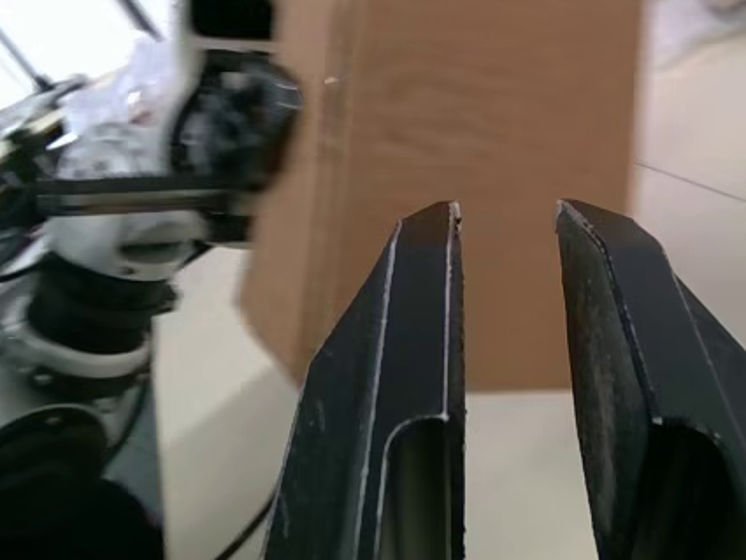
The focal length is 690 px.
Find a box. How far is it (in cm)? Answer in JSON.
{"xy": [483, 95], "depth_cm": 14.0}
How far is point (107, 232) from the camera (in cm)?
29.3
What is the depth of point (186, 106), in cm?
22.9
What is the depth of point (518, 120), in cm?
14.3
